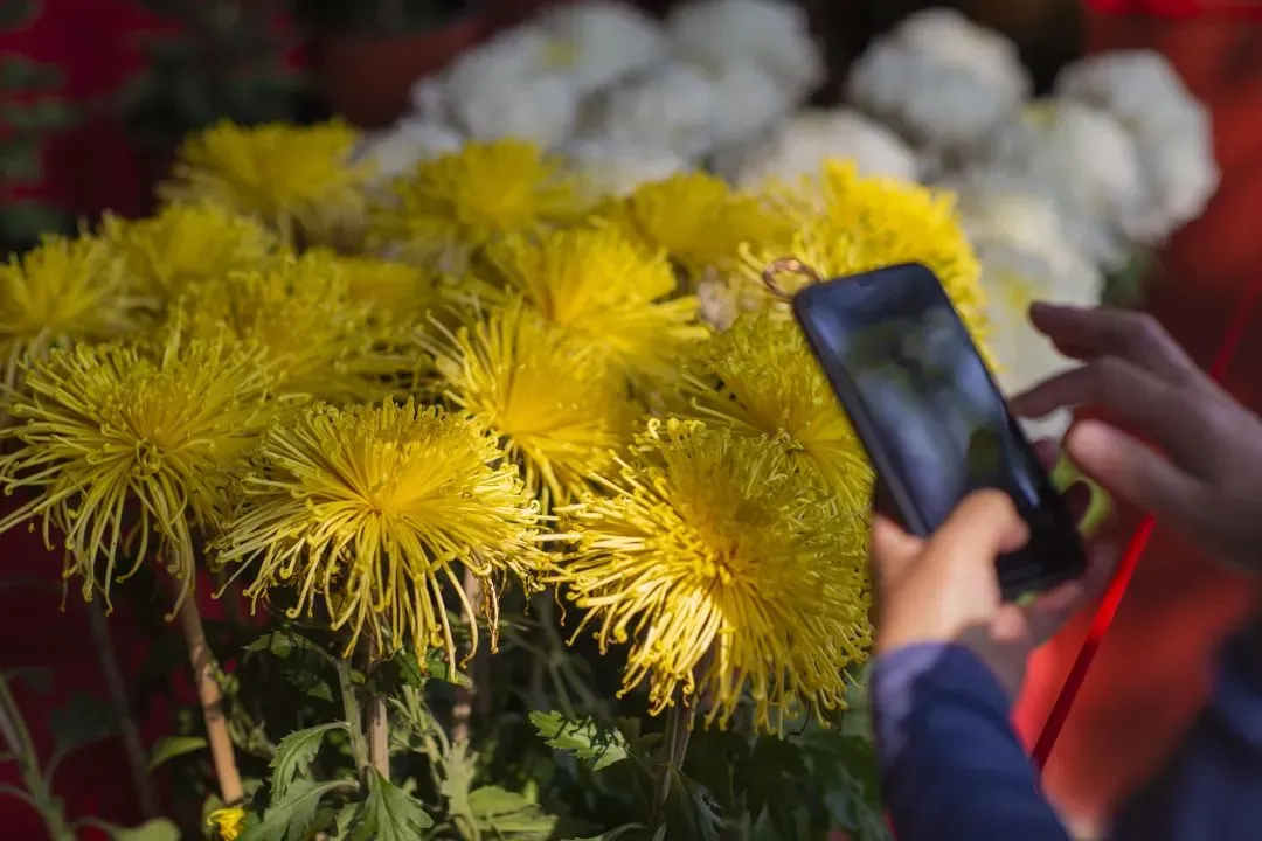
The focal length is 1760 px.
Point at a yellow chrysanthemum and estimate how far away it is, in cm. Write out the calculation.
Pixel: (382, 520)
Opposite edges: (243, 507), (534, 535)
Size in the image = √((534 - 243)² + (535 - 507)²) = 292 px
Real size ≈ 11.0 cm
Distance from the camera = focal length · real size / size in the image = 1760 · 11.0 / 292 = 66.3 cm
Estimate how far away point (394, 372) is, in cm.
78.5
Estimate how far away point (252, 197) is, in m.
0.964
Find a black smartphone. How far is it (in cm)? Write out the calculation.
Pixel: (934, 415)
Opposite edges: (836, 282), (1055, 584)
Size in the image = √((1055 - 836)² + (584 - 282)²) = 373 px
Real size ≈ 14.0 cm
Distance from the camera = focal length · real size / size in the image = 1760 · 14.0 / 373 = 66.1 cm
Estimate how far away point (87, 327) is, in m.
0.804
